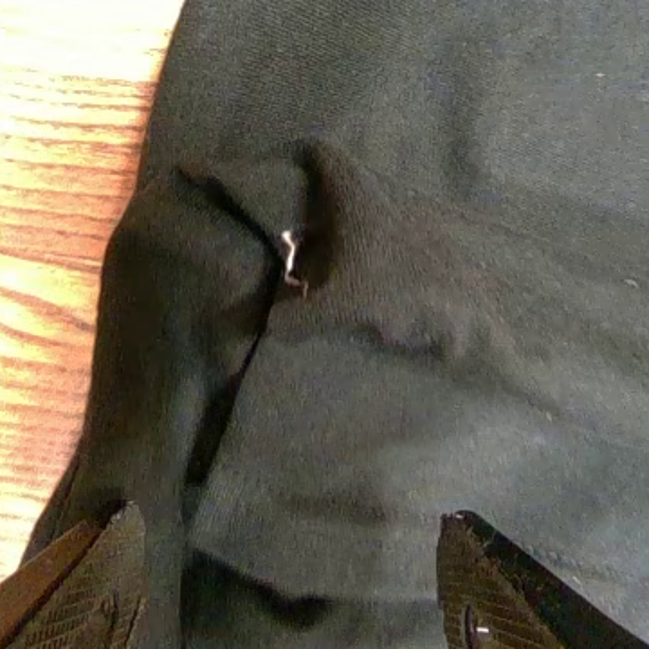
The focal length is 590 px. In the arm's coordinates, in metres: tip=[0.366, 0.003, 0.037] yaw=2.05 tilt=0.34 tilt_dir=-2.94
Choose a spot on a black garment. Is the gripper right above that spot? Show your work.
Black garment: at (559, 177)
Going straight down, the gripper lands at: (273, 446)
Offset right in the image ~ 0.068 m
Offset up in the image ~ 0.063 m
Image right, in the arm's axes = (cos(yaw), sin(yaw)) = (cos(2.05), sin(2.05)) = (-0.461, 0.887)
Image up, in the arm's axes = (-sin(yaw), cos(yaw)) = (-0.887, -0.461)
Move = offset right * image right + offset up * image up = 0.068 * (-0.461, 0.887) + 0.063 * (-0.887, -0.461) = (-0.087, 0.031) m
Target = tip + move = (0.366, 0.003) + (-0.087, 0.031) = (0.279, 0.034) m
Distance to move = sqrt((-0.087)**2 + 0.031**2) = 0.092 m
Lined up (within 0.02 m)? 0.092 >= 0.02, so no
